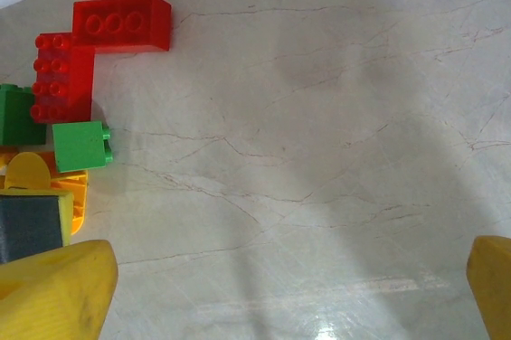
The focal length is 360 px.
Input: Which side of the image centre is crowded by the green block @ <19, 129>, right or left?
Output: left
Input: To place a cup beside the green block @ <19, 129> on the side away from the red lego @ <131, 23>, should it go left or right of the green block @ <19, 129> in the image?
Output: left
Input: If you stood in front of the camera, facing it, which way, left or right, would you turn your head to look straight at the red lego @ <131, 23>?
Output: right
